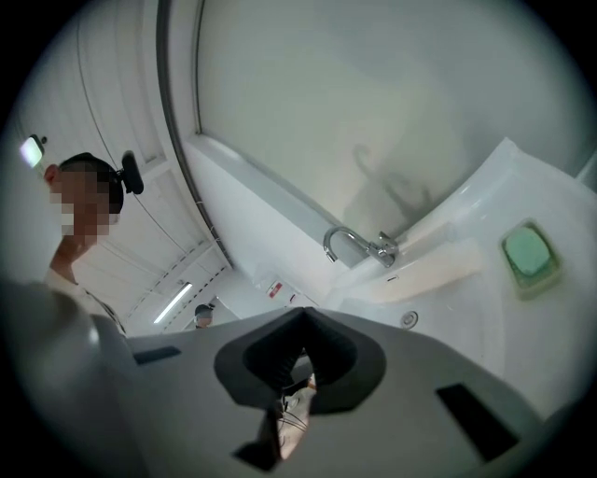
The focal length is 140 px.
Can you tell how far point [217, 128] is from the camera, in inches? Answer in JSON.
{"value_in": 32.3}
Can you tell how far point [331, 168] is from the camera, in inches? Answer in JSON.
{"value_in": 22.7}
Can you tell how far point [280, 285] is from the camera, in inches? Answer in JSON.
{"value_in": 63.1}
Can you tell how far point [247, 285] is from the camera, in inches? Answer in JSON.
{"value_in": 150.9}
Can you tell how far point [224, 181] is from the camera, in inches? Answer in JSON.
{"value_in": 37.0}
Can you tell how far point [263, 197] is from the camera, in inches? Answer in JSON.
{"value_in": 31.1}
